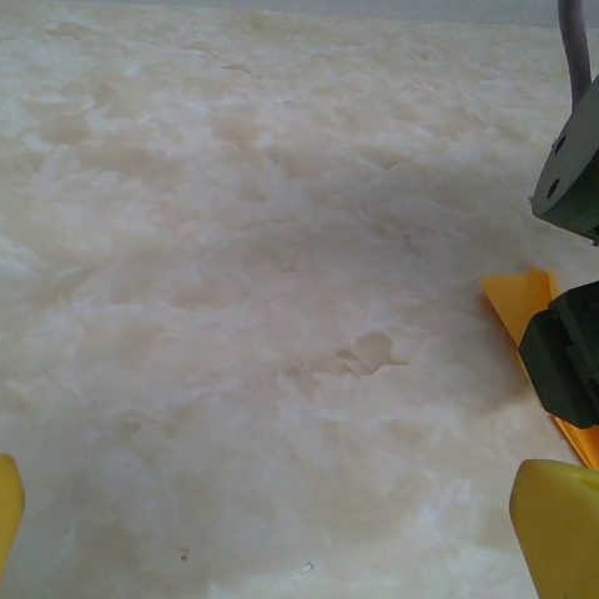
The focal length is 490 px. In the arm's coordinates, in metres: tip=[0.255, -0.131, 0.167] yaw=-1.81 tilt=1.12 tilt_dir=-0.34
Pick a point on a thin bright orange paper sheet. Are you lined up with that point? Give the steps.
Thin bright orange paper sheet: pixel (518, 296)
Where the gripper would land, going straight down: (193, 589)
Gap right in the image ≈ 0.208 m
Gap up in the image ≈ 0.182 m
Image right, in the arm's axes = (cos(yaw), sin(yaw)) = (cos(-1.81), sin(-1.81)) = (-0.237, -0.972)
Image up, in the arm's axes = (-sin(yaw), cos(yaw)) = (0.972, -0.237)
Move = gap right · image right + gap up · image up = 0.208 · (-0.237, -0.972) + 0.182 · (0.972, -0.237) = (0.128, -0.245) m
Goal = tip + move = (0.255, -0.131) + (0.128, -0.245) = (0.383, -0.376) m
Distance to move = √(0.128² + (-0.245)²) = 0.276 m
Lined up (within 0.02 m)? 0.276 ≥ 0.02, so no
